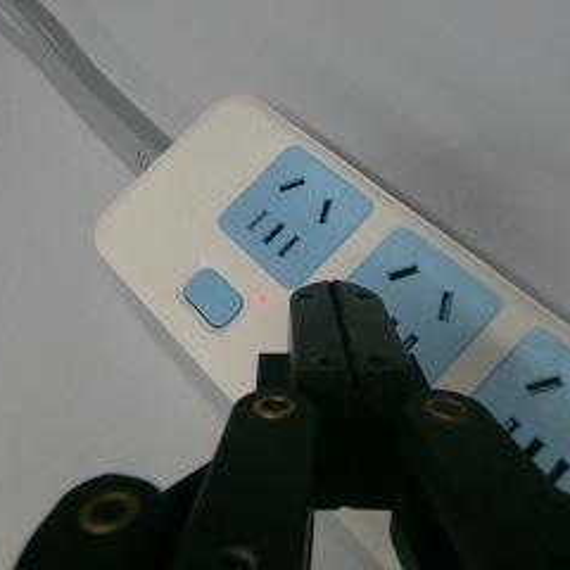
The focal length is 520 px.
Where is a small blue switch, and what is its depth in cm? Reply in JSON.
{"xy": [212, 295], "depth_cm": 14.5}
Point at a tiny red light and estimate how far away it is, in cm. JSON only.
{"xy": [262, 298], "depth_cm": 14.1}
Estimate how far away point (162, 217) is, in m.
0.158
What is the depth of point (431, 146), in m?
0.175
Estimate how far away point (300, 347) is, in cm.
8.1
